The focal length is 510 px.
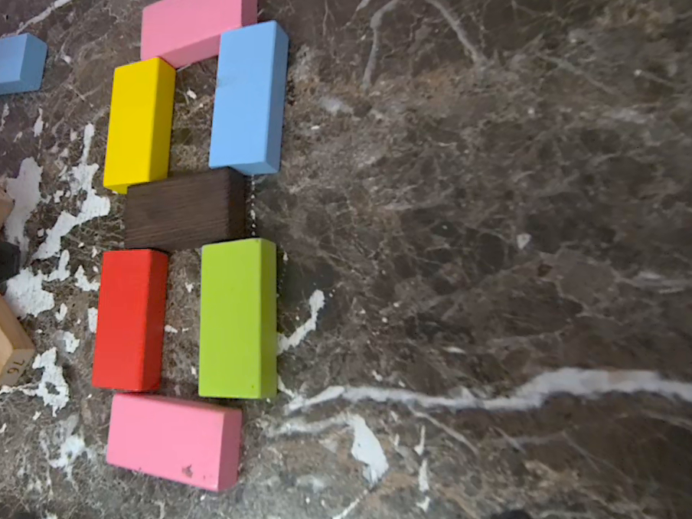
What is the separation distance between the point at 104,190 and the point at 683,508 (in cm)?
26.6

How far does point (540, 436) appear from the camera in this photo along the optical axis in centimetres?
18.1

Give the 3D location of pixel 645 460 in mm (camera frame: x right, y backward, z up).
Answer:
(87, -171, -56)

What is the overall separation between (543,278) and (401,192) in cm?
5.8

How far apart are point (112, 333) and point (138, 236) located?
0.044m

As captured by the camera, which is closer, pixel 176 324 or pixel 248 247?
pixel 248 247

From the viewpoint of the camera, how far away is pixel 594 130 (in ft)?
0.619

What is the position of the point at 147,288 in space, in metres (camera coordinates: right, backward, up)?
(-0.092, -0.226, -0.013)

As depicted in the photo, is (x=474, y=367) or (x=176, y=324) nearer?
(x=474, y=367)

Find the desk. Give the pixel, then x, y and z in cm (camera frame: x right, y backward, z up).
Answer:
[569, 265], at (7.2, -18.5, -0.2)

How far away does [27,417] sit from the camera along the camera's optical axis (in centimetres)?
25.8

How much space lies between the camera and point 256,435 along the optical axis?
0.213m

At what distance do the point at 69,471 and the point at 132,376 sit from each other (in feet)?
0.234

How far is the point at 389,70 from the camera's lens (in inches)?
8.54

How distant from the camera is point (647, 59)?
187mm

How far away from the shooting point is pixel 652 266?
178 mm

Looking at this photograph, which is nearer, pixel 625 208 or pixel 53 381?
pixel 625 208

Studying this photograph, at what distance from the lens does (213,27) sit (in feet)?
0.766
